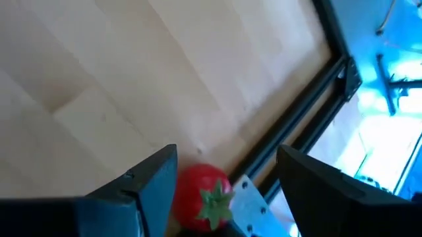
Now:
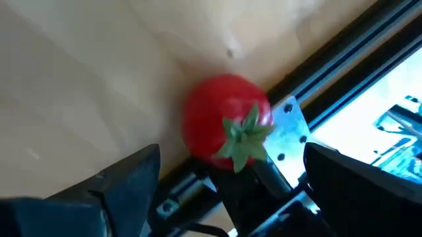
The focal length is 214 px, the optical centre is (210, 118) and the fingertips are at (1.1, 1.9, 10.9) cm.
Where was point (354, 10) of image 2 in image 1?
[272, 118]
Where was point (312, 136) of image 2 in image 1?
[270, 207]
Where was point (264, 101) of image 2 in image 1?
[225, 178]
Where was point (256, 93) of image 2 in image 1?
[219, 173]
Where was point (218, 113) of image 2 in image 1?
[196, 187]
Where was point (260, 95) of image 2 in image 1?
[222, 175]
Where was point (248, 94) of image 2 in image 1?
[214, 174]
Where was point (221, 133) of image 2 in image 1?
[199, 200]
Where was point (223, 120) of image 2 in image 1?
[200, 191]
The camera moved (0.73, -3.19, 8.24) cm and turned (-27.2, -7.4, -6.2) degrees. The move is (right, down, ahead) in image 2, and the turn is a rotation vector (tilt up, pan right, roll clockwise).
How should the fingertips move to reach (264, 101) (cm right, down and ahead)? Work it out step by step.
Same point in image 1: (225, 178)
Lens distortion: small
With the camera's turn undone = (225, 178) rotated by (27.2, 7.4, 6.2) degrees = (252, 77)
Shift in y = 77 − 101 = -24 px
Pixels from centre = 77 − 118 = -41 px
Depth = (focal length × move down − pixels from centre × move ahead) ÷ shift = (214 × (-3.19) − (-41) × 8.24) ÷ (-24) = (-682.66 − (-337.84)) ÷ (-24) = -344.82 ÷ (-24) = 14.4 cm
Right of the camera = (x − centre x) × depth ÷ focal length = (264 − 210) × 14.4 ÷ 214 = 3.6 cm
Down from the camera = (y − centre y) × depth ÷ focal length = (101 − 118) × 14.4 ÷ 214 = -1.1 cm
From the fingertips = (right, down, depth) − fingertips = (3.6, -1.1, 14.4) − (1.1, 1.9, 10.9) = (2.5, -3.0, 3.5) cm
Would closing now pinch that exact spot? no
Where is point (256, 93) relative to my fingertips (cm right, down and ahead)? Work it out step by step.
Same point in image 1: (219, 173)
Lens distortion: small
With the camera's turn undone = (219, 173) rotated by (27.2, 7.4, 6.2) degrees = (247, 72)
Shift in y = 72 − 93 = -21 px
Pixels from centre = 72 − 118 = -46 px
Depth = (focal length × move down − pixels from centre × move ahead) ÷ shift = (214 × (-3.19) − (-46) × 8.24) ÷ (-21) = (-682.66 − (-379.04)) ÷ (-21) = -303.62 ÷ (-21) = 14.5 cm
Right of the camera = (x − centre x) × depth ÷ focal length = (256 − 210) × 14.5 ÷ 214 = 3.1 cm
Down from the camera = (y − centre y) × depth ÷ focal length = (93 − 118) × 14.5 ÷ 214 = -1.7 cm
From the fingertips = (right, down, depth) − fingertips = (3.1, -1.7, 14.5) − (1.1, 1.9, 10.9) = (2.0, -3.6, 3.6) cm
Would closing now pinch that exact spot? no
